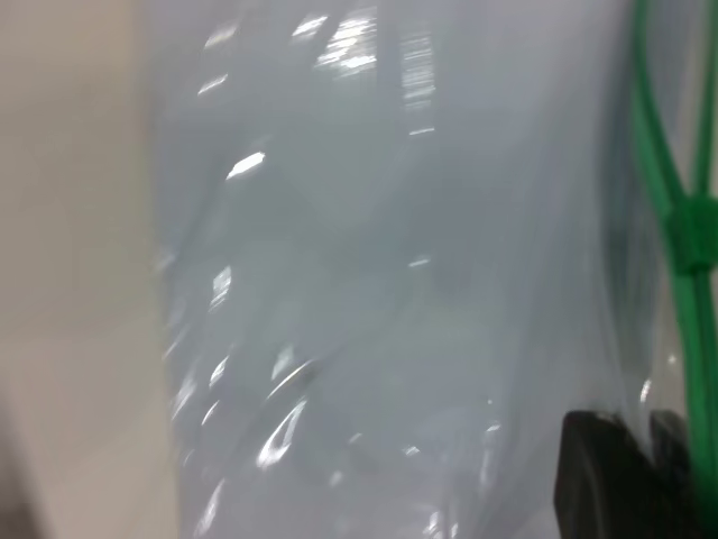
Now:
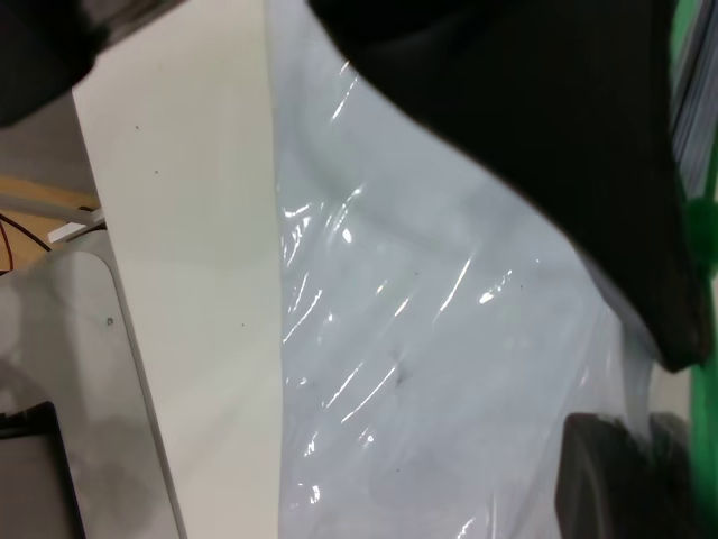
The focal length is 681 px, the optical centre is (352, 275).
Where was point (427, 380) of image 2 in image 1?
[337, 416]
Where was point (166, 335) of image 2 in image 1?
[49, 409]
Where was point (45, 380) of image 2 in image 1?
out of view
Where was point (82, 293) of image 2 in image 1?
out of view
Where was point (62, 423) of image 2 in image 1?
out of view
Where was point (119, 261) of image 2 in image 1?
out of view
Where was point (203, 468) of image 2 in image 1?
out of view
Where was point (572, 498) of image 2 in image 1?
on the gripper
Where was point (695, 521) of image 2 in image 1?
on the gripper
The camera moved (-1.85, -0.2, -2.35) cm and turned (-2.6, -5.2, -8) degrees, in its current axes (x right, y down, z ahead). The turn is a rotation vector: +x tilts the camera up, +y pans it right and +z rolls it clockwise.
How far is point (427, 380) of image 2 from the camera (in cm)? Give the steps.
In image 1: (337, 416)
Lens distortion: small
Corrected for the turn = (337, 416) rotated by (2.6, 5.2, 8) degrees = (381, 385)
Disparity in x = 381 − 427 = -46 px
Pixels from centre = 381 − 352 = 29 px
Depth = (focal length × move right − pixels from centre × move ahead) / disparity = (681 × (-1.85) − 29 × (-2.35)) / (-46) = (-1259.85 − (-68.15)) / (-46) = -1191.7 / (-46) = 25.9 cm
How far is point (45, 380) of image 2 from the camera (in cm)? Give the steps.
In image 1: out of view, so can't triangulate
Estimated depth ≈ 69.0 cm
